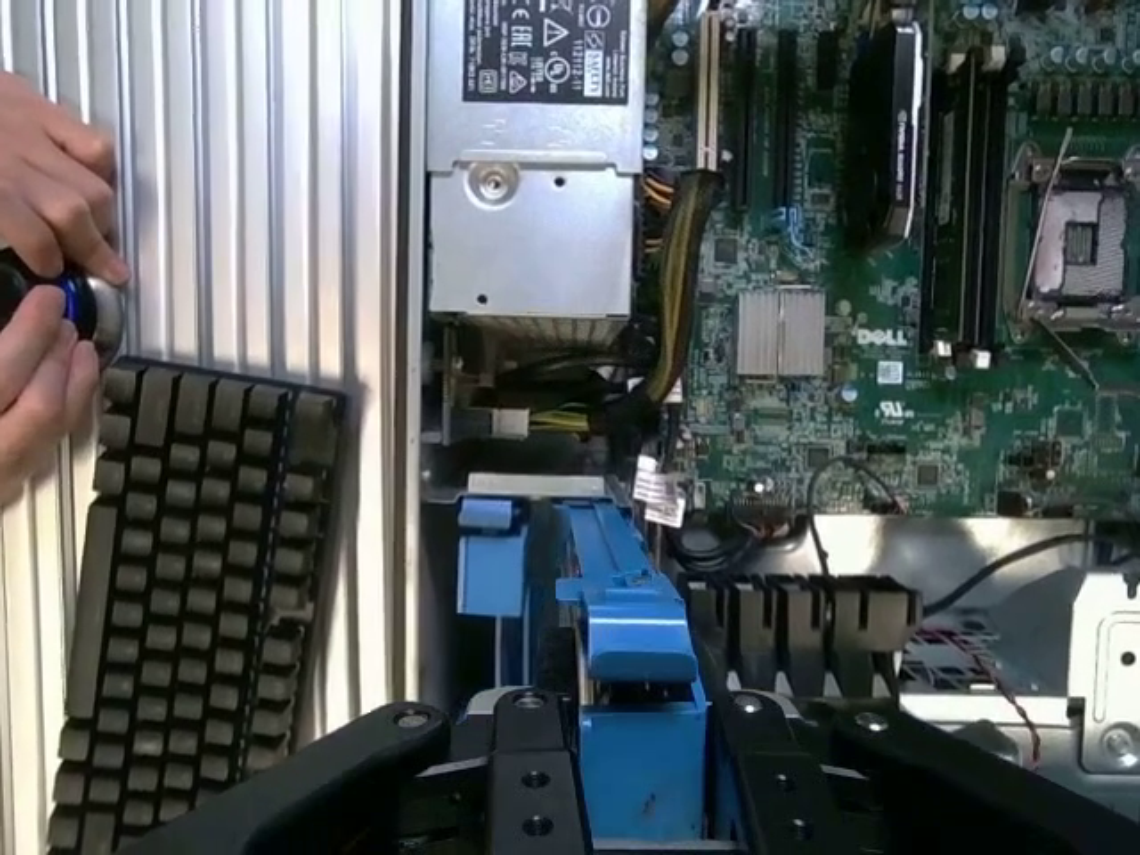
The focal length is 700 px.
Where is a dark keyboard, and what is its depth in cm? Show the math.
Pixel: (180, 606)
Opposite edges: (78, 604), (309, 635)
Span in the image = √((309 - 78)² + (635 - 604)²) = 233 px
Physical span ≈ 12.0 cm
Distance = focal length · physical span / span in the image = 700 · 12.0 / 233 = 36.1 cm
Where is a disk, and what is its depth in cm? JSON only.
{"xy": [635, 695], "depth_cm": 12.0}
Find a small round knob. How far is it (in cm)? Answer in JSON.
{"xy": [88, 305], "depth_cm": 36.4}
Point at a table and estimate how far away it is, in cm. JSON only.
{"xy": [252, 180], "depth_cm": 38.3}
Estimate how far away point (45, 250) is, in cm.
33.8
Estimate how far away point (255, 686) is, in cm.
36.9
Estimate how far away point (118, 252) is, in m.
0.39
